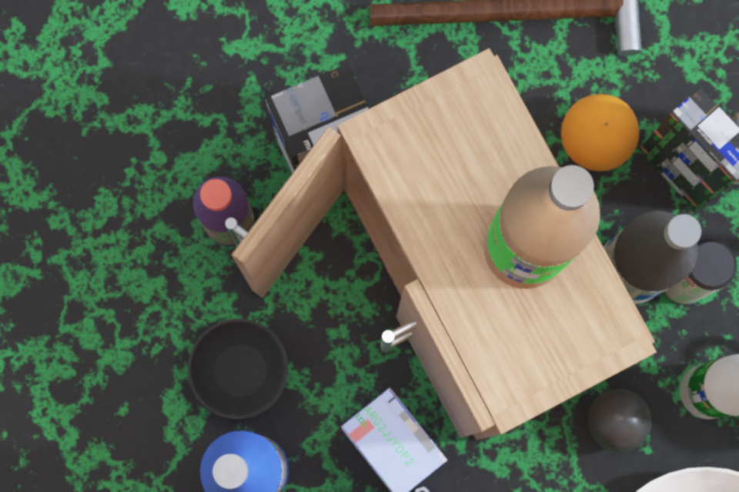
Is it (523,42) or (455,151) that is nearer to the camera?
(455,151)

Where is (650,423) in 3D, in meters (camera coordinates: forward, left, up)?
(1.571, -0.297, -0.188)

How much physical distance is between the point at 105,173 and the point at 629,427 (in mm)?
633

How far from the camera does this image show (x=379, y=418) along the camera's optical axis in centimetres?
146.4

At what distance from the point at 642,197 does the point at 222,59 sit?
49.4 cm

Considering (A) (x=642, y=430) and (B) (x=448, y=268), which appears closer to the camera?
(B) (x=448, y=268)

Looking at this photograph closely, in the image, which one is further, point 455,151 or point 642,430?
point 642,430

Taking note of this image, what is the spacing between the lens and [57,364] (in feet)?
5.315

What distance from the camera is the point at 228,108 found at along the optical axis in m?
1.664

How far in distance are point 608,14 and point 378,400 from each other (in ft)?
1.723

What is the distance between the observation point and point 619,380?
1.623 metres

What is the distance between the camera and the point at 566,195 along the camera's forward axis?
1059 mm

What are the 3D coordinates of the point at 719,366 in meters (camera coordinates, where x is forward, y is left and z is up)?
(1.481, -0.348, -0.120)

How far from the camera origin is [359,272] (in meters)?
1.638

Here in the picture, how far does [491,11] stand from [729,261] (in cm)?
38.9

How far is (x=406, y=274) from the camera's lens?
5.315ft

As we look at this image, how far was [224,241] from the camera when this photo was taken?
160.0cm
